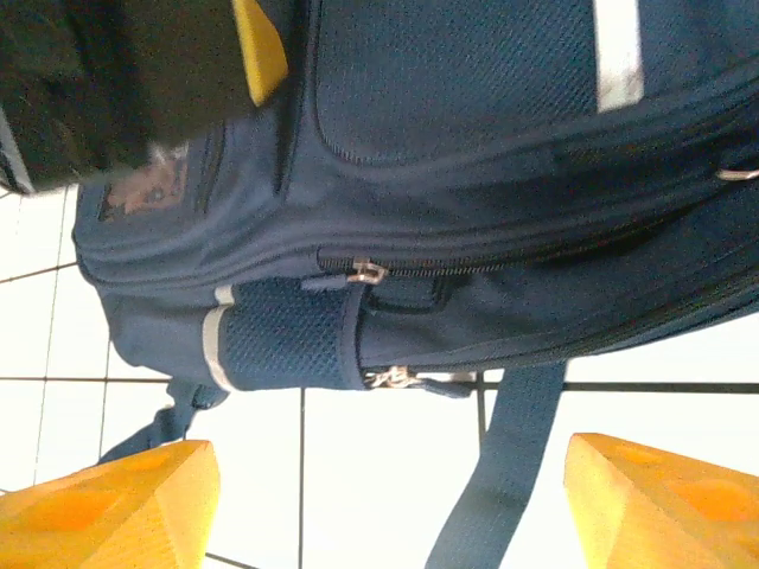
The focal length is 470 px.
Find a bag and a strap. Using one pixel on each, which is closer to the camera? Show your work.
Bag: at (474, 154), depth ≈ 13.4 cm
Strap: at (504, 462), depth ≈ 18.8 cm
Compare the depths: 13.4 < 18.8
Closer to the camera: bag
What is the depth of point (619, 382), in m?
0.17
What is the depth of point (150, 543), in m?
0.07
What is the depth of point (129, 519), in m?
0.06
